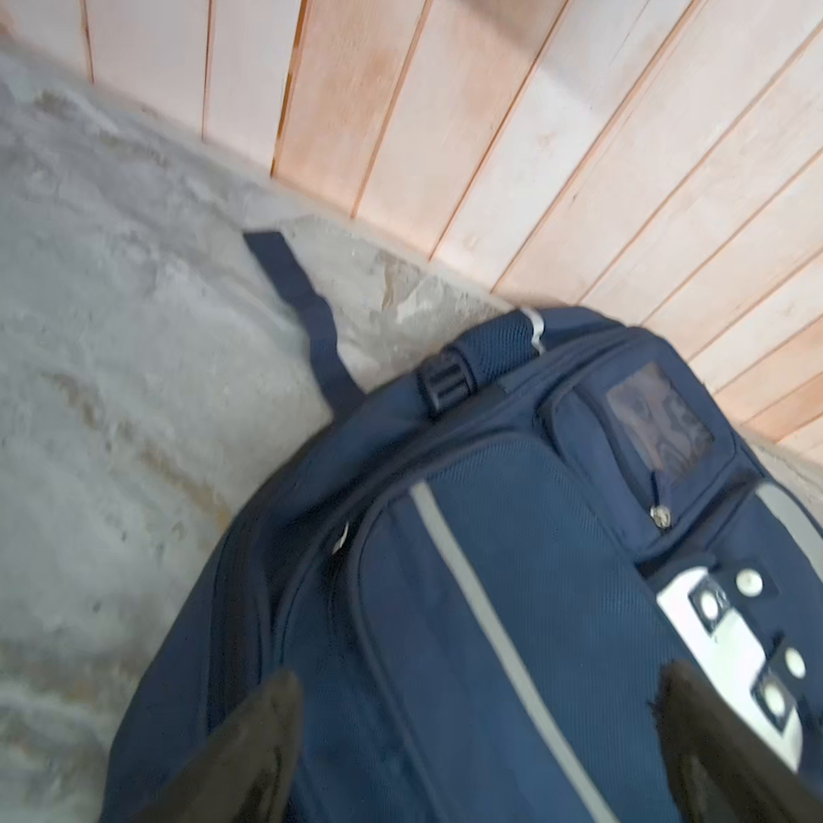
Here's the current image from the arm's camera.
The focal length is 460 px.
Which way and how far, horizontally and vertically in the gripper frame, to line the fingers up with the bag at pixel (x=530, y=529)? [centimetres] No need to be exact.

Move 3 centimeters right and 6 centimeters down.

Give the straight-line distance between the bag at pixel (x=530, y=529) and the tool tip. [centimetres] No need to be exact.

Around 14 centimeters, I'd say.

